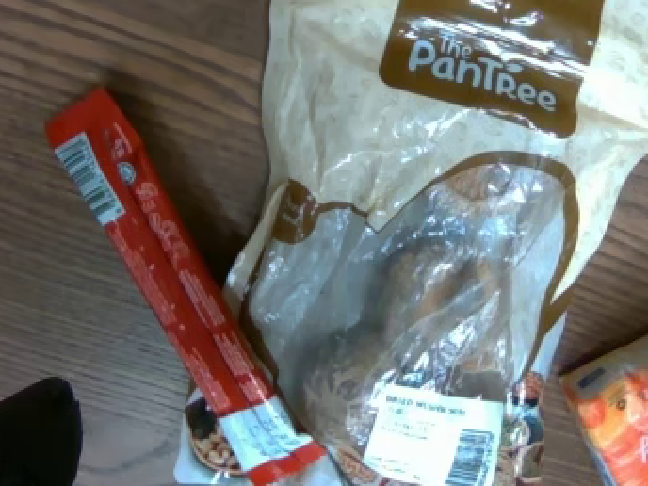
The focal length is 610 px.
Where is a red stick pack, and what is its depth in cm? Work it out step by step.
Position in the image: (89, 132)
Edges: (73, 105), (292, 473)
Apparent size = √((292 − 73)² + (473 − 105)²) = 428 px
Real size ≈ 15.6 cm
Depth = focal length × real size ÷ apparent size = 610 × 15.6 ÷ 428 = 22.2 cm
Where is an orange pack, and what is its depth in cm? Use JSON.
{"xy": [639, 392], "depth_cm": 24.1}
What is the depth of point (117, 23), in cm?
21.5
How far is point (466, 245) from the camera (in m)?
0.22
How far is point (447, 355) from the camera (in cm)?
22.0
